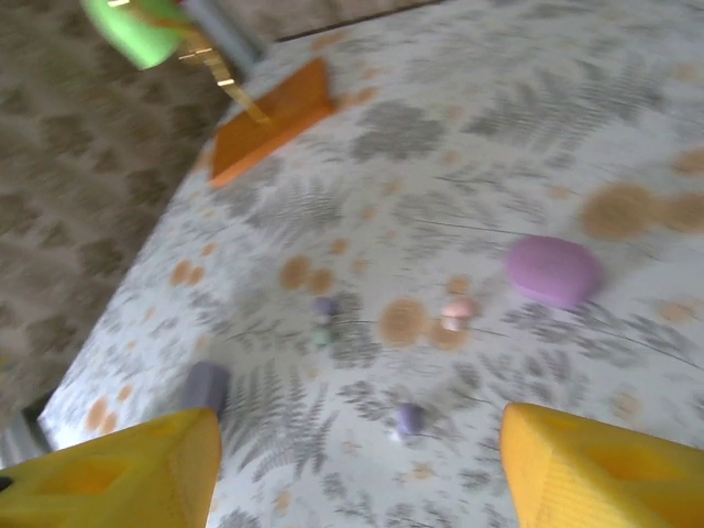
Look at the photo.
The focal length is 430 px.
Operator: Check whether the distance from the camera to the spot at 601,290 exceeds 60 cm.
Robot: No
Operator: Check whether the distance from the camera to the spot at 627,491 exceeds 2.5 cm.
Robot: Yes
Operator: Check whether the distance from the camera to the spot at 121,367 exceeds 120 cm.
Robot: No
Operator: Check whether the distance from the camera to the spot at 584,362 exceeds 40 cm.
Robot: No
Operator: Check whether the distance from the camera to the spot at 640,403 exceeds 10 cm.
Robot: Yes
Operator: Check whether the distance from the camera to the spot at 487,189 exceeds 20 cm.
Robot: Yes
